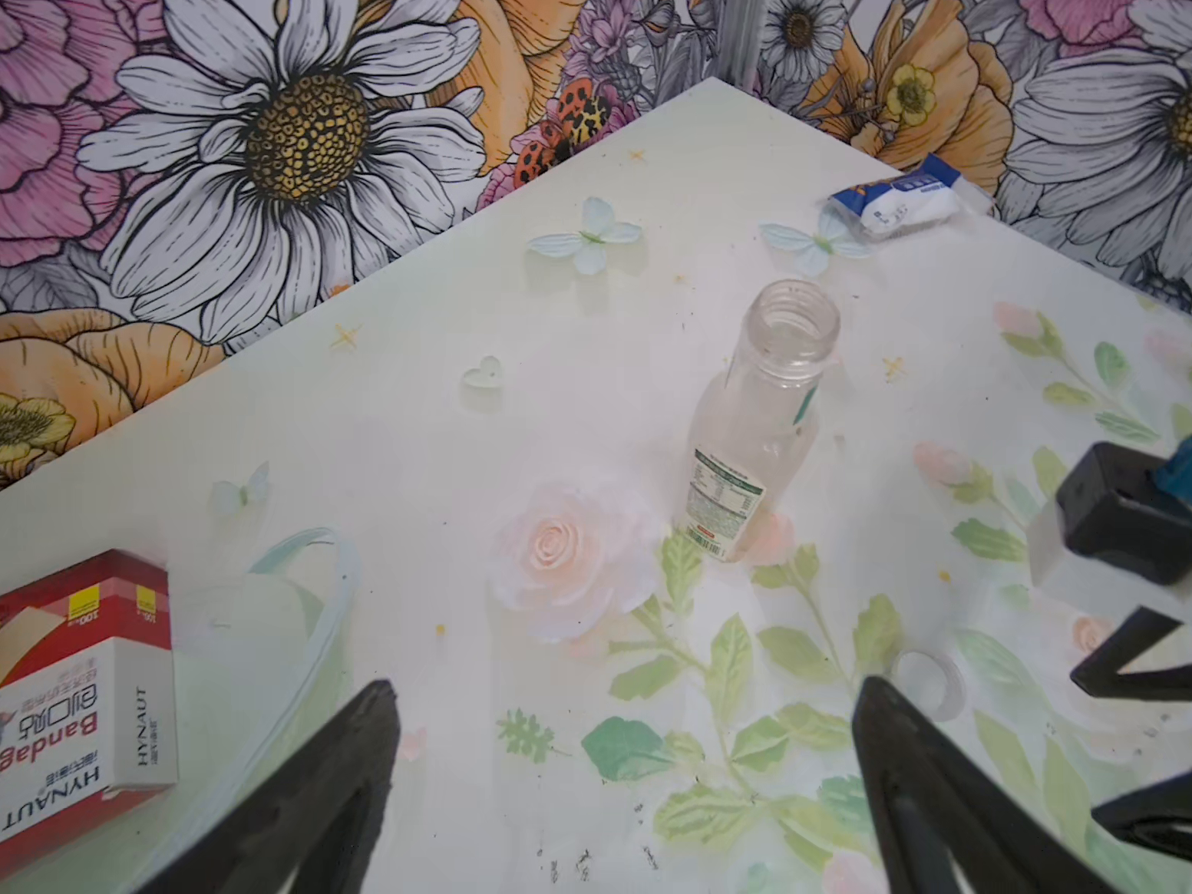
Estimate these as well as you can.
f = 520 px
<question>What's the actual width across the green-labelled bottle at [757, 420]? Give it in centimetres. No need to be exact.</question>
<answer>6 cm</answer>
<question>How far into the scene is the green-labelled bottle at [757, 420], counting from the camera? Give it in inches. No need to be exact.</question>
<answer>10 in</answer>
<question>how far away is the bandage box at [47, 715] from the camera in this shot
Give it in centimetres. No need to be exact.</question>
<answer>27 cm</answer>
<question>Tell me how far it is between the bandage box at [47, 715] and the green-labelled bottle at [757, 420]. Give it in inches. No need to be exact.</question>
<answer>16 in</answer>
